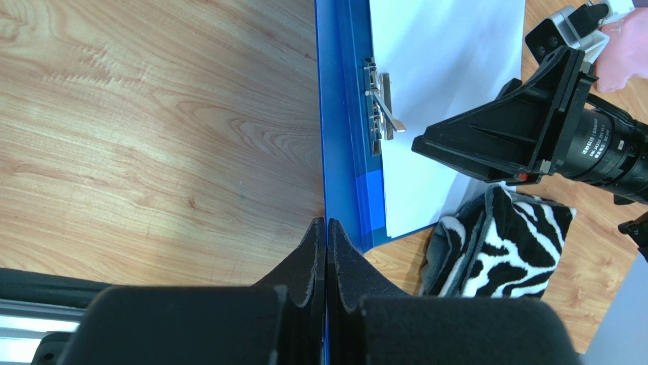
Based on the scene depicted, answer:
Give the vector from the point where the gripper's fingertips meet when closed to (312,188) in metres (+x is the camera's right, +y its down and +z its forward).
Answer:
(-0.016, -0.016, 0.189)

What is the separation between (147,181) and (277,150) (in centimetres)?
11.4

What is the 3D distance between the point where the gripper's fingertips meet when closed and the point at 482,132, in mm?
176

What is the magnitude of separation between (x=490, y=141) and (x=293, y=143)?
0.566ft

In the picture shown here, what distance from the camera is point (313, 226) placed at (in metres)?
0.129

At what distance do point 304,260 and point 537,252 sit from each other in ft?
1.567

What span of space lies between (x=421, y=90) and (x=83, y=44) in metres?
0.305

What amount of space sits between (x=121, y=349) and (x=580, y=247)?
747 millimetres

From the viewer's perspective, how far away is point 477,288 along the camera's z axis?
0.408m

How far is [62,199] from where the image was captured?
25.1 cm

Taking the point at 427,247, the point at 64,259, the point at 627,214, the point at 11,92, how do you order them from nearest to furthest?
1. the point at 11,92
2. the point at 64,259
3. the point at 427,247
4. the point at 627,214

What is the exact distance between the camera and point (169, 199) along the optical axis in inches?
11.18

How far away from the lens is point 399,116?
0.356 meters

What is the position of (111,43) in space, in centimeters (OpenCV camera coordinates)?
(-16.0, -10.4, 23.9)

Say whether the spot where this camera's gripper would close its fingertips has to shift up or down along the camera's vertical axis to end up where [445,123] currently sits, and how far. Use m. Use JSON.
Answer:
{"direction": "up", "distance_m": 0.069}

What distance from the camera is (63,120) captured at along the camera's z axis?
0.784 ft

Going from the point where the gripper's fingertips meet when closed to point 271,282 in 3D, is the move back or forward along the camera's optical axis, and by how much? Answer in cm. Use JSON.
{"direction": "back", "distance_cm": 7.0}

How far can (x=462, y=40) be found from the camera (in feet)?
1.201

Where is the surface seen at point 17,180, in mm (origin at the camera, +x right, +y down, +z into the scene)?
(-227, -4, 237)

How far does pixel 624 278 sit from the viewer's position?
27.77 inches

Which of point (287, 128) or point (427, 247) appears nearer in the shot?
point (287, 128)

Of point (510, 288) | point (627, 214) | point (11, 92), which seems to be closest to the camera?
point (11, 92)

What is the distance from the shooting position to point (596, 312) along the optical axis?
690 millimetres

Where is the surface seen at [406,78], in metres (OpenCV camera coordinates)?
(0.082, -0.114, 0.348)

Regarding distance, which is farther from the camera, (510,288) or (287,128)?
(510,288)

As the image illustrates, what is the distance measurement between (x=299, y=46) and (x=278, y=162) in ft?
0.353

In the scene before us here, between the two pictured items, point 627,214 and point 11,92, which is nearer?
point 11,92
